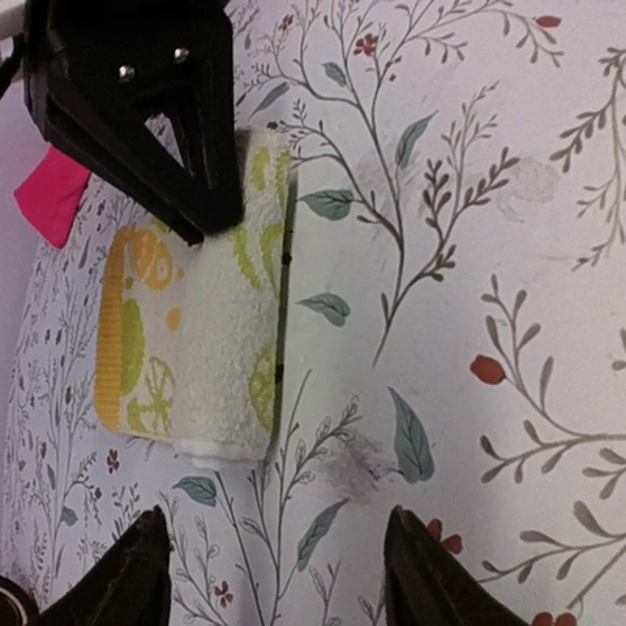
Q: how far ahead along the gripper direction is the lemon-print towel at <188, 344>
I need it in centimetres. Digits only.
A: 7.6
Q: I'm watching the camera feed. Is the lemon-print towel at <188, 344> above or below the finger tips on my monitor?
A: above
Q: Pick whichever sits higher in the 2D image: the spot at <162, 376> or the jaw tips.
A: the spot at <162, 376>
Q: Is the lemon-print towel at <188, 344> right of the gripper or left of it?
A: left
